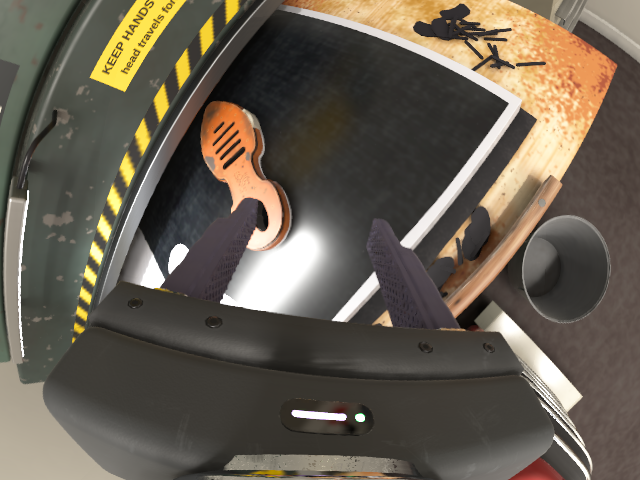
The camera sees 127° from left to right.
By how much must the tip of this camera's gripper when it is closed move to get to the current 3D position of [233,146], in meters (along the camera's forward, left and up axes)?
(0.166, 0.116, 0.118)

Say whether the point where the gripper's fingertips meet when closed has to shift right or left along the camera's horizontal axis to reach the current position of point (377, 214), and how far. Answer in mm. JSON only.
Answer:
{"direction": "right", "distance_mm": 63}

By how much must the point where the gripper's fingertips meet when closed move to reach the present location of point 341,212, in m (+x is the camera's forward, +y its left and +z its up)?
(0.101, -0.028, 0.018)

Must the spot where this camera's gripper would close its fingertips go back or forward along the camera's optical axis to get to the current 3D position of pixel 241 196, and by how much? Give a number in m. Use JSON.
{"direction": "forward", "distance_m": 0.145}

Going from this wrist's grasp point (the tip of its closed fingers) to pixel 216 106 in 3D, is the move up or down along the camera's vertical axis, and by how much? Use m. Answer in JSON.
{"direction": "up", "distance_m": 0.198}

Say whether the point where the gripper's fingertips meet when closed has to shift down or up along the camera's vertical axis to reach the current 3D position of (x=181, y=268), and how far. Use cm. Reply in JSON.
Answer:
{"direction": "down", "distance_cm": 2.3}

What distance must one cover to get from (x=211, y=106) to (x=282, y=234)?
258mm

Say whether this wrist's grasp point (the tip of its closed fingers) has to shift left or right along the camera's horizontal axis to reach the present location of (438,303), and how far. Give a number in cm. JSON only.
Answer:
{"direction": "right", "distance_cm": 5.6}

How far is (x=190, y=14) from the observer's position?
0.235 metres

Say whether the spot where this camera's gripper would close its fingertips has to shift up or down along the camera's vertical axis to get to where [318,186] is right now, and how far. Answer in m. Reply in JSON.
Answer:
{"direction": "up", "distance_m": 0.049}

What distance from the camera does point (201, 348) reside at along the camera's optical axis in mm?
60

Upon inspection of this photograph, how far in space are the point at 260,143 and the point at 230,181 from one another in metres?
0.064

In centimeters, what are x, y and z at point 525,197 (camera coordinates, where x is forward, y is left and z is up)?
(24.5, -21.4, 4.4)

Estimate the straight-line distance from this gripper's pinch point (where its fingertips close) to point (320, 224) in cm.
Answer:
11.2

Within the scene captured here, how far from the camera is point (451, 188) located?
0.258m

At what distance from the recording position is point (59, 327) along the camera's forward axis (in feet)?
1.196

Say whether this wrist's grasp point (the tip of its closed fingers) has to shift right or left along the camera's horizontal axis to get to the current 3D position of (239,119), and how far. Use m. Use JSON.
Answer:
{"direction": "left", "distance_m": 0.109}

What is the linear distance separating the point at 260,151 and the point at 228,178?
57mm

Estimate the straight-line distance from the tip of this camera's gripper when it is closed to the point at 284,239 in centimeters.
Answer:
13.8

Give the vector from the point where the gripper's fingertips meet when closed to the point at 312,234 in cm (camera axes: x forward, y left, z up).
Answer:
(11.5, 0.4, -0.6)
